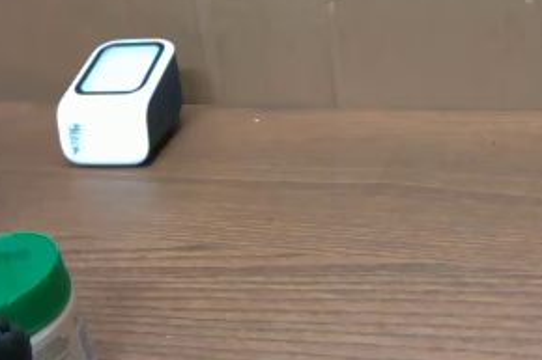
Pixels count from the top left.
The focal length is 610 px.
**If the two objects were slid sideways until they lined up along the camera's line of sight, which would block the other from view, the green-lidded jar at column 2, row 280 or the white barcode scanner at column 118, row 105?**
the green-lidded jar

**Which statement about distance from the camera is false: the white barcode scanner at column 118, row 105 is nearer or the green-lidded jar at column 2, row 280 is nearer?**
the white barcode scanner is nearer

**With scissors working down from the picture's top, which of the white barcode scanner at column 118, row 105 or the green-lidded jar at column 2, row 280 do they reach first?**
the white barcode scanner

